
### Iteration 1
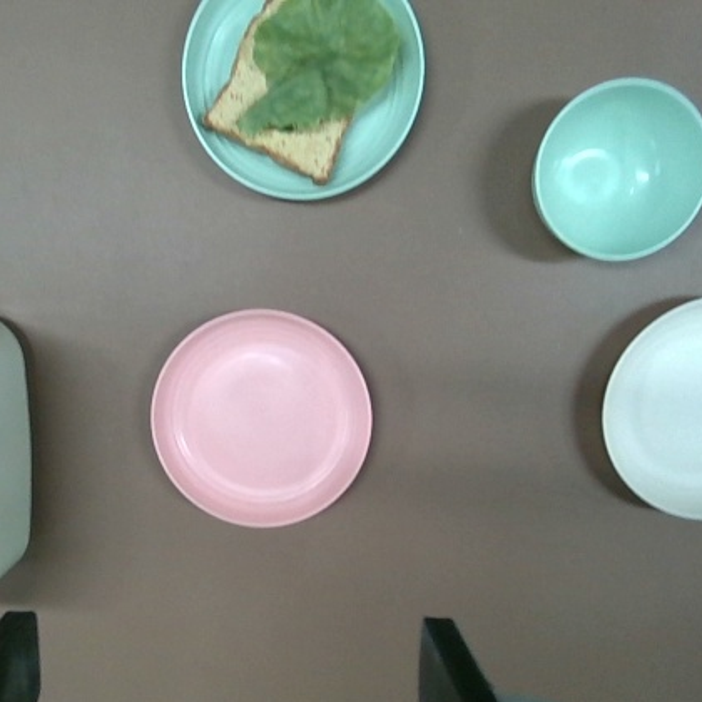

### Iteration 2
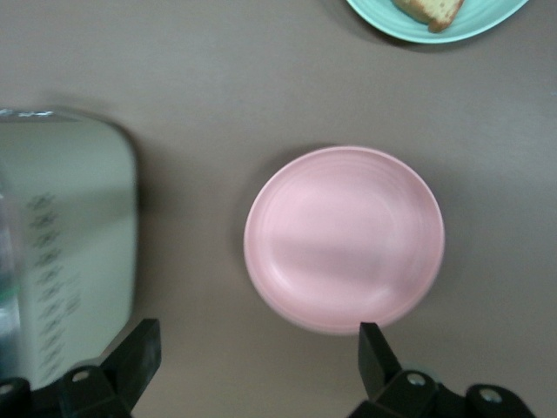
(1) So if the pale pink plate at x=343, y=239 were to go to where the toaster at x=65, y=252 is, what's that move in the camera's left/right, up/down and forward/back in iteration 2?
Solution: 22.2 centimetres to the left, 0.0 centimetres down, 11.8 centimetres back
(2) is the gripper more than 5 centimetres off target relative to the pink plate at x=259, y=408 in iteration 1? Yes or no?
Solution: No
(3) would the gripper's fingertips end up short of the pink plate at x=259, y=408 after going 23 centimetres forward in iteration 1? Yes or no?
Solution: Yes
